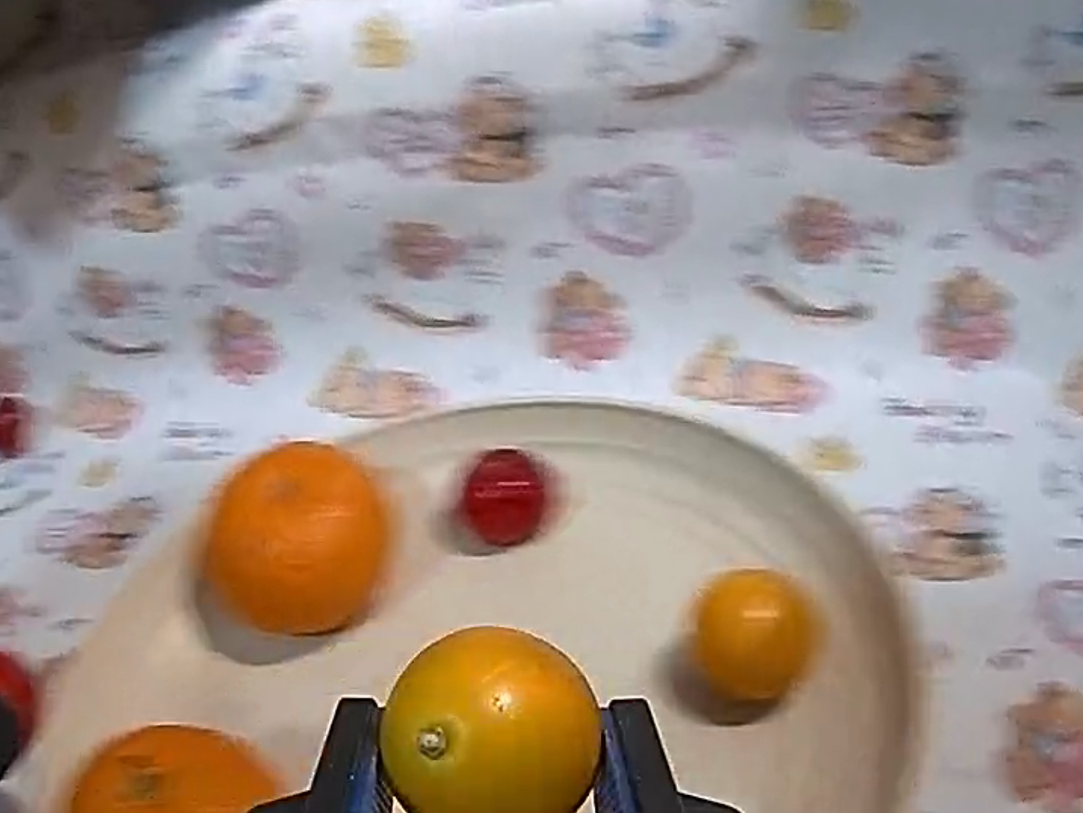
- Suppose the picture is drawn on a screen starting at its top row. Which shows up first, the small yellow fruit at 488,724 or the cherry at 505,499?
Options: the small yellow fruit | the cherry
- the cherry
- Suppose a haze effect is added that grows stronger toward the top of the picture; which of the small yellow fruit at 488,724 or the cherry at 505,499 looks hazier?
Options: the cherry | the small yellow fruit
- the cherry
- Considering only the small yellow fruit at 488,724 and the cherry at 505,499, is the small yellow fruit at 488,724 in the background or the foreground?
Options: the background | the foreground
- the foreground
